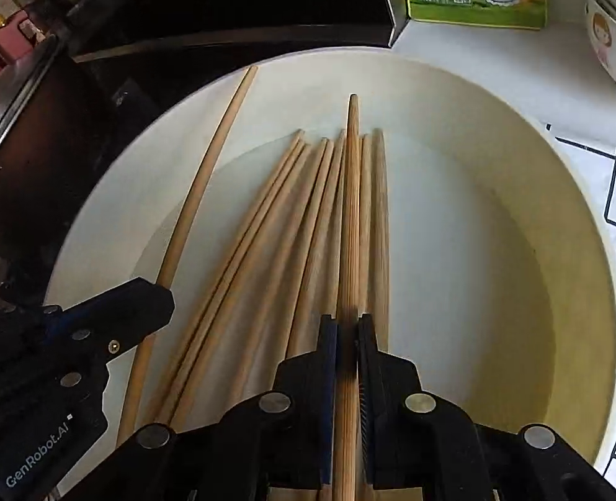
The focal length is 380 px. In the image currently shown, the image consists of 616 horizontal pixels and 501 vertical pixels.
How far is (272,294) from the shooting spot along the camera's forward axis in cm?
19.8

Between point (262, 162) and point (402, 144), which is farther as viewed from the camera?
point (262, 162)

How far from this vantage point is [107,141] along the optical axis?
27.8 centimetres

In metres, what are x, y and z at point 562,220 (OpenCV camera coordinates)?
(0.096, -0.011, 0.121)

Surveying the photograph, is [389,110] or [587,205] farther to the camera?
[389,110]

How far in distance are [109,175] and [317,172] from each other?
13.4 cm

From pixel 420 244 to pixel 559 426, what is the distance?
107mm

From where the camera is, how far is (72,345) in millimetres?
107

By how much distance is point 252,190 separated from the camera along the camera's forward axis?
0.781 feet

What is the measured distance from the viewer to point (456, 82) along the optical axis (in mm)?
149

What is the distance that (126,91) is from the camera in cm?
33.3

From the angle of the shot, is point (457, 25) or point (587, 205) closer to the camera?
point (587, 205)

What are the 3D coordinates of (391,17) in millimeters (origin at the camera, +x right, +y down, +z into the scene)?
(68, -199, 277)

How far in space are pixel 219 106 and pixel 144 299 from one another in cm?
13.5

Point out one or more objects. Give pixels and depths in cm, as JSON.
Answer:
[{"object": "pale counter", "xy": [497, 78], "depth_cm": 23.8}]

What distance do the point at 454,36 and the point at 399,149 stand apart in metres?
0.157

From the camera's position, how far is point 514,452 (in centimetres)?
6.1

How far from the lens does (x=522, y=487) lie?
0.054 metres
